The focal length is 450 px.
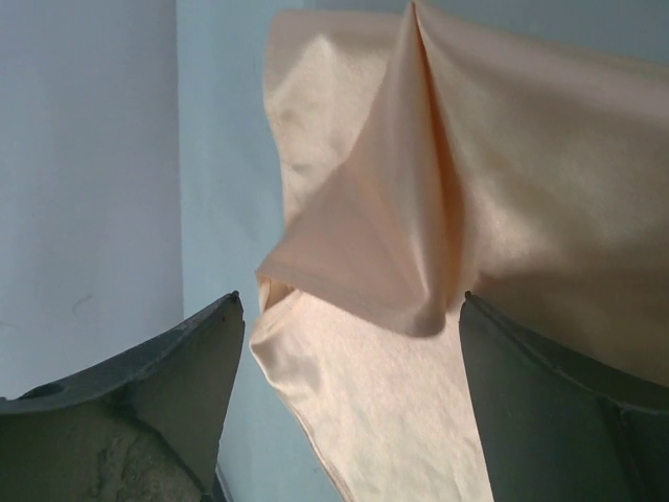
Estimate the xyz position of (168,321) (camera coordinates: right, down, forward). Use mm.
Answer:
(-253, 108, 702)

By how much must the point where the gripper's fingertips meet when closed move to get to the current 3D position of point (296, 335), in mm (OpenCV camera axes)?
(-29, 35, 130)

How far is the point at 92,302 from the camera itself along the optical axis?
0.626 meters

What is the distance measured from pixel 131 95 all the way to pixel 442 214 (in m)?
0.484

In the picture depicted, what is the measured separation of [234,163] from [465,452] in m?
0.257

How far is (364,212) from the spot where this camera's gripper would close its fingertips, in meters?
0.047

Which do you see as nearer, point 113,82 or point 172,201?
point 113,82

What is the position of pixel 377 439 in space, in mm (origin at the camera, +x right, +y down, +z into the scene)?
(21, 91, 216)

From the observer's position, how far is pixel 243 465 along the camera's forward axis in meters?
0.454

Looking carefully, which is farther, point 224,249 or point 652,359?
point 224,249

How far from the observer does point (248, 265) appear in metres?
0.348

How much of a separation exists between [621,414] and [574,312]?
6.5 centimetres

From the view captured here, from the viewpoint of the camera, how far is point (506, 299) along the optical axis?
13.6cm

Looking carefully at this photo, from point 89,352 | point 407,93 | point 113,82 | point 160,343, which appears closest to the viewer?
point 160,343

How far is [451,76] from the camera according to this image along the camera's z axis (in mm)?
137

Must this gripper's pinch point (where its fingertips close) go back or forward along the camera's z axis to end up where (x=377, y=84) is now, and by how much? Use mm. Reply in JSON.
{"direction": "forward", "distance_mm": 21}

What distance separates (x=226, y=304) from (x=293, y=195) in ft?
0.389

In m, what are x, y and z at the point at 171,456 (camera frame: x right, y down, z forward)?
(-0.033, 0.042, 0.092)

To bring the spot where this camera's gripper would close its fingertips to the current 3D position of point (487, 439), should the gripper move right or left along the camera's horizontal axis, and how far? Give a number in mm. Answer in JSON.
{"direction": "right", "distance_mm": 35}

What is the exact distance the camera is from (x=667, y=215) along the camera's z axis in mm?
95

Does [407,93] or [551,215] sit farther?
[407,93]

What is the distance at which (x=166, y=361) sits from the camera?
0.091 meters

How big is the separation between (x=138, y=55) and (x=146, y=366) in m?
0.510

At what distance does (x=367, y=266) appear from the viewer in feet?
0.569

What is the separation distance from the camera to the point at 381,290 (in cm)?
16.4

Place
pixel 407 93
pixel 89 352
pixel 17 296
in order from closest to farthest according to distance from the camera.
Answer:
pixel 407 93 → pixel 17 296 → pixel 89 352
